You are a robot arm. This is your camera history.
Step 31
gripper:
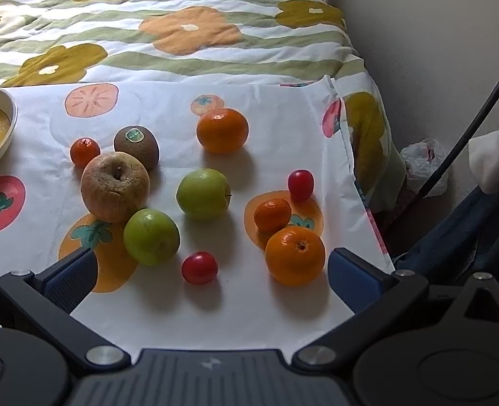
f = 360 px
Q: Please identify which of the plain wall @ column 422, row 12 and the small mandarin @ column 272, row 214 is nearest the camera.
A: the small mandarin
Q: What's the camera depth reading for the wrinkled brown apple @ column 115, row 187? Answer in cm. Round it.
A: approx. 33 centimetres
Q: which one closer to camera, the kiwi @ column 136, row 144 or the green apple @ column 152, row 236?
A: the green apple
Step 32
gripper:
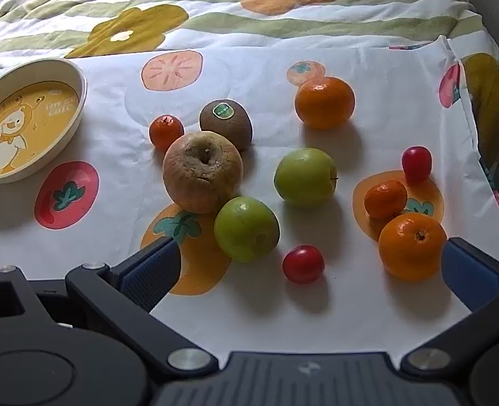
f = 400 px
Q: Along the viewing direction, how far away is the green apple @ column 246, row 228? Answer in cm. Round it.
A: approx. 32 centimetres
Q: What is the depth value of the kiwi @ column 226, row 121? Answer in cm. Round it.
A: approx. 40 centimetres
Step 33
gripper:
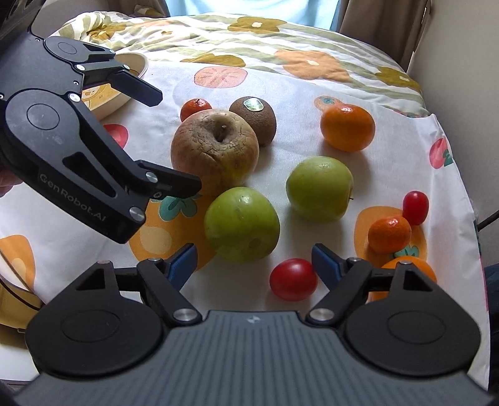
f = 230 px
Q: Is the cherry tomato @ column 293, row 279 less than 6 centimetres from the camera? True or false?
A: false
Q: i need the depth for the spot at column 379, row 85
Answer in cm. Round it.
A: approx. 71 centimetres
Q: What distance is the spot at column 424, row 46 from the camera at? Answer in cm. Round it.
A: approx. 82 centimetres
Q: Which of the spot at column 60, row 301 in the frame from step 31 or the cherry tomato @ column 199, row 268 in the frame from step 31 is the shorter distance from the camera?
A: the spot at column 60, row 301 in the frame from step 31
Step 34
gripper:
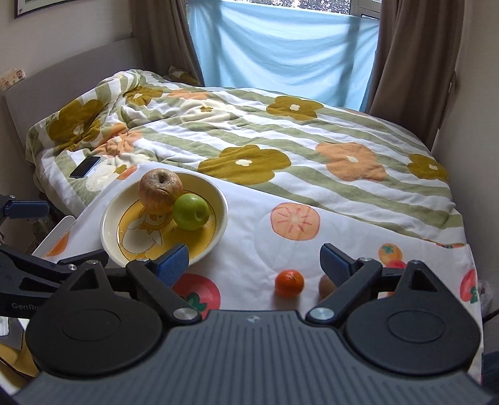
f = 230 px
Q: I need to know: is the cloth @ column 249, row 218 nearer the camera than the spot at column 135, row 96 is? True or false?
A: true
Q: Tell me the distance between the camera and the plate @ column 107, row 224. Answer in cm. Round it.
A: approx. 31 centimetres
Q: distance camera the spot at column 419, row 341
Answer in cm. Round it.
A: approx. 4 centimetres
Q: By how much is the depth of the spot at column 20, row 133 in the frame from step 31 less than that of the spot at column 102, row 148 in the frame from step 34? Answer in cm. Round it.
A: 43 centimetres
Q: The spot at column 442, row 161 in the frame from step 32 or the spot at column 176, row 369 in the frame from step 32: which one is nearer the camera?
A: the spot at column 176, row 369 in the frame from step 32
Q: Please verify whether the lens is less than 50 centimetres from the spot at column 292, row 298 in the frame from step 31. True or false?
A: true
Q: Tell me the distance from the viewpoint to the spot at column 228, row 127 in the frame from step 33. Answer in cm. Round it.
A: approx. 18 centimetres
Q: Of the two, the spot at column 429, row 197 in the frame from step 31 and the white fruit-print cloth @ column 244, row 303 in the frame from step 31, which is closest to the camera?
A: the white fruit-print cloth @ column 244, row 303 in the frame from step 31
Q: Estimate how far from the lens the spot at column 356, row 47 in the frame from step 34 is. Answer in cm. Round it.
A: approx. 116 centimetres
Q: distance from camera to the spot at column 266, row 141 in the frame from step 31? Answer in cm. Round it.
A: approx. 46 centimetres
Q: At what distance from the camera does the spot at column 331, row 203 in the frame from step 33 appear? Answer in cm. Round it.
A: approx. 17 centimetres
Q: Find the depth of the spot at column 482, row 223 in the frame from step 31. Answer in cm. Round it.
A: approx. 33 centimetres
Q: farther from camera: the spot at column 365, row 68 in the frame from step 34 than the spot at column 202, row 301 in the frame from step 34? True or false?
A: true
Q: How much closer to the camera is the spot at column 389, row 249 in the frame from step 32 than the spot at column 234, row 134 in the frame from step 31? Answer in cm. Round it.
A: 10 centimetres
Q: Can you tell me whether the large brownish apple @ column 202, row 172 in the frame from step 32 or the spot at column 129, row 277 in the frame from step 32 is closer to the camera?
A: the spot at column 129, row 277 in the frame from step 32
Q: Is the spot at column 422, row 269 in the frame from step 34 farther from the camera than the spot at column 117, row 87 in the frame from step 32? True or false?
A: false
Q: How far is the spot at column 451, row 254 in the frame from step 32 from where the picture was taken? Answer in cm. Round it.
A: approx. 12 centimetres
